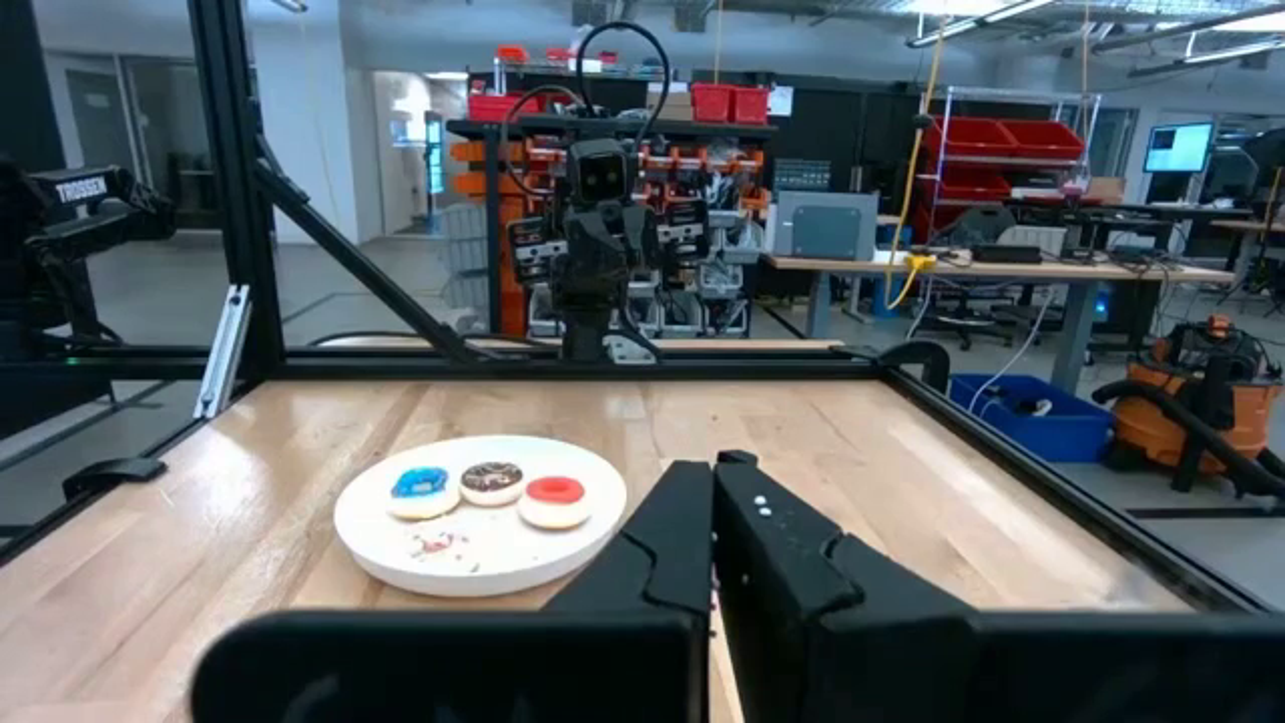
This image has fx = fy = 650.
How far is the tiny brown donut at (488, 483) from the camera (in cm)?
47.4
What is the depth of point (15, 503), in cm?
178.0
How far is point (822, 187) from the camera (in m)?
3.626
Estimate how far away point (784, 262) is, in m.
2.097
